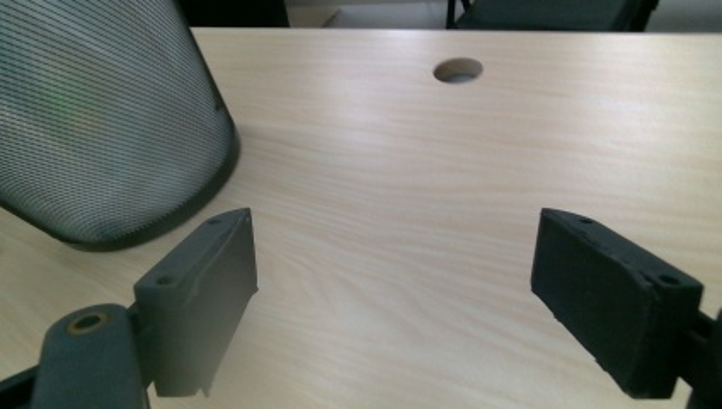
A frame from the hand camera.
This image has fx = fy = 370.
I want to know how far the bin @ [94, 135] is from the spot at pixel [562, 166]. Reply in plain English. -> Somewhere around 32.9 centimetres.
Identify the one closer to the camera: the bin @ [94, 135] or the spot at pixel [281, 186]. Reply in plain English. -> I'd say the bin @ [94, 135].
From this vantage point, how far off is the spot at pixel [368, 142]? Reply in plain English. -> Around 33.5 centimetres.
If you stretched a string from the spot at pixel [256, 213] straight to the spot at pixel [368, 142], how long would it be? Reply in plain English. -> About 11.7 centimetres, straight-line.
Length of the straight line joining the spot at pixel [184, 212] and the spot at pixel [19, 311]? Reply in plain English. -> Straight line: 14.1 centimetres.
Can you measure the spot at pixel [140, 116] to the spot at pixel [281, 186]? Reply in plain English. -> Roughly 11.6 centimetres in a straight line.
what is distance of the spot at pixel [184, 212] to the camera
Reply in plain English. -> Maybe 31.1 centimetres.
